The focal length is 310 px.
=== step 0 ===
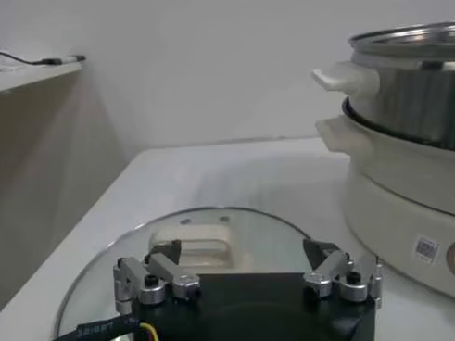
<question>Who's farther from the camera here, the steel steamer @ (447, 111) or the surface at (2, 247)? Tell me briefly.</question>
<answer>I think the surface at (2, 247).</answer>
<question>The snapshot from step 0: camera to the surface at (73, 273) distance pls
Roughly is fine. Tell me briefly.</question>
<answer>Estimated at 14 inches.</answer>
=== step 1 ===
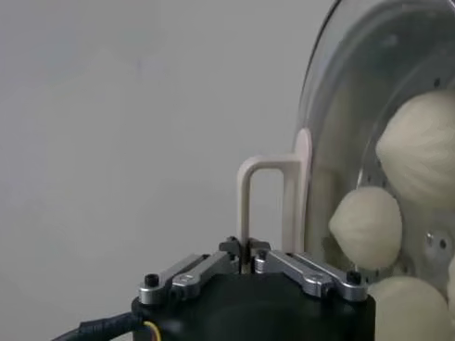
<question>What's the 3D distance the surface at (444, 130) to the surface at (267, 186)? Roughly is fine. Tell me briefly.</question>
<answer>approx 15 inches</answer>
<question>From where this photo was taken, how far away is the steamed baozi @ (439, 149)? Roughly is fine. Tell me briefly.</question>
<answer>7 inches.</answer>
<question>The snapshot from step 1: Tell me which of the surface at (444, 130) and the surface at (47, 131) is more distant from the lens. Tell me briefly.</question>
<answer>The surface at (47, 131), I'd say.</answer>
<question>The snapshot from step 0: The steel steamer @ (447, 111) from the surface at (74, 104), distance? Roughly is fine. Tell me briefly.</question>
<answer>roughly 28 inches</answer>
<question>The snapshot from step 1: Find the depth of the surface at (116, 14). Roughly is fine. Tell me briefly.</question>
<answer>It's roughly 20 inches from the lens.</answer>
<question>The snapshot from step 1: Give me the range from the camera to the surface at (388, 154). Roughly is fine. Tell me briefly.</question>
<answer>Estimated at 8 inches.</answer>
